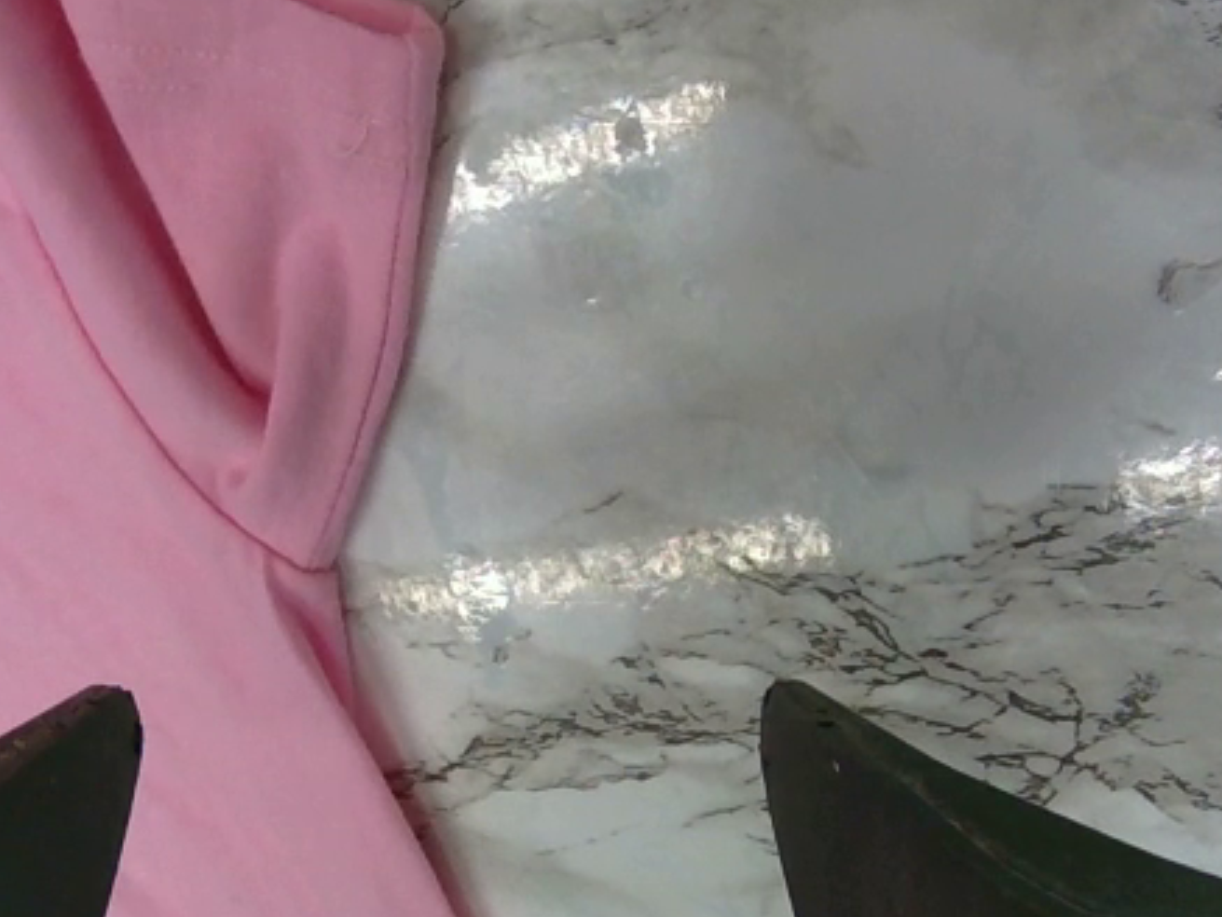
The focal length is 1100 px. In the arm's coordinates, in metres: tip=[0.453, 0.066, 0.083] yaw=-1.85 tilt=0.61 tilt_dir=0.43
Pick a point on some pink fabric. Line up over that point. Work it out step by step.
Pink fabric: at (6, 211)
Where the gripper would land: (601, 537)
Gap right in the image: about -0.126 m
Gap up in the image: about 0.055 m
Image right, in the arm's axes = (cos(yaw), sin(yaw)) = (cos(-1.85), sin(-1.85)) = (-0.276, -0.961)
Image up, in the arm's axes = (-sin(yaw), cos(yaw)) = (0.961, -0.276)
Move = gap right * image right + gap up * image up = -0.126 * (-0.276, -0.961) + 0.055 * (0.961, -0.276) = (0.088, 0.106) m
Target = tip + move = (0.453, 0.066) + (0.088, 0.106) = (0.541, 0.172) m
Length of the move = sqrt(0.088^2 + 0.106^2) = 0.138 m
Lined up already (within 0.02 m)? 0.138 >= 0.02, so no
